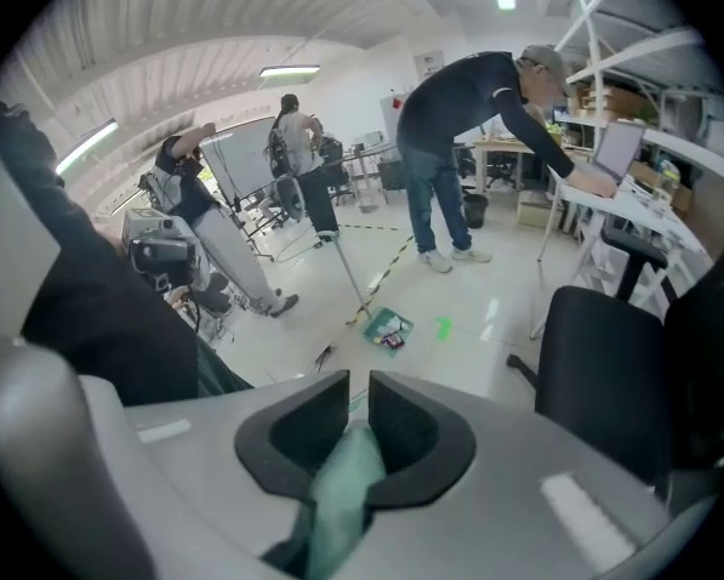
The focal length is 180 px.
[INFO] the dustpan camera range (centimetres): 104.6
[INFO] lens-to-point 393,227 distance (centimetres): 190.3
